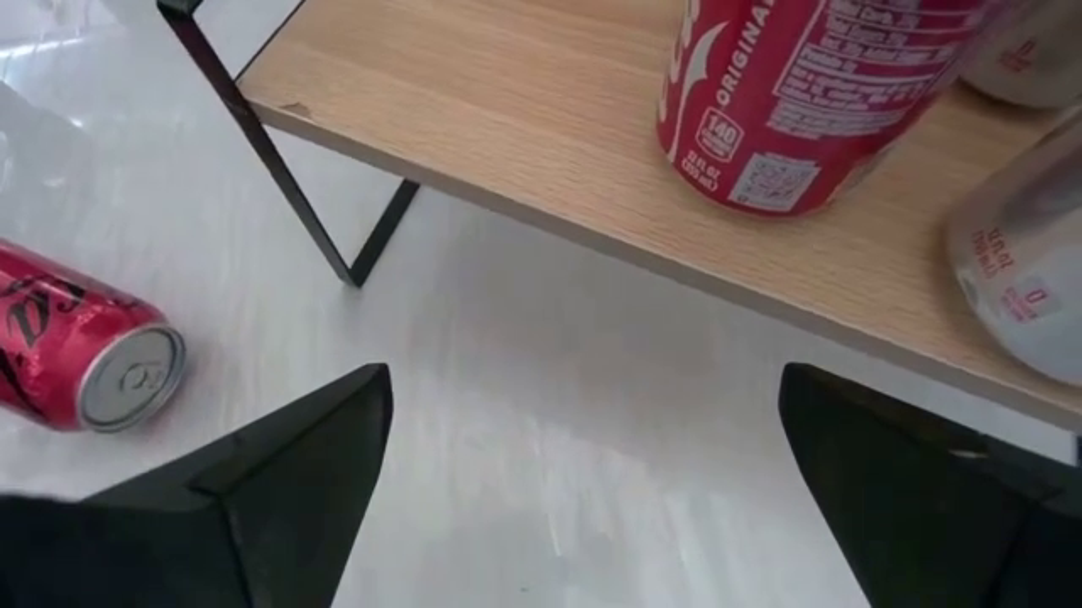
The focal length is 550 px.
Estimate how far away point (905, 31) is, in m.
0.10
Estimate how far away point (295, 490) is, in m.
0.07
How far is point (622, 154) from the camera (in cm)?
17.4
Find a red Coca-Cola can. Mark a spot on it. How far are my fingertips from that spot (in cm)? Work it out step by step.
Where the fingertips would meet: pixel (593, 397), depth ≈ 10.9 cm
Red Coca-Cola can: pixel (92, 347), depth ≈ 23.1 cm
Forward = object depth − fingertip depth = 23.1 − 10.9 = 12.2 cm
Right of the fingertips ≈ -20.2 cm
Down from the fingertips ≈ 0.0 cm
Total distance = √(forward² + right² + down²) = √(12.2² + (-20.2)² + 0.0²) = 23.6 cm
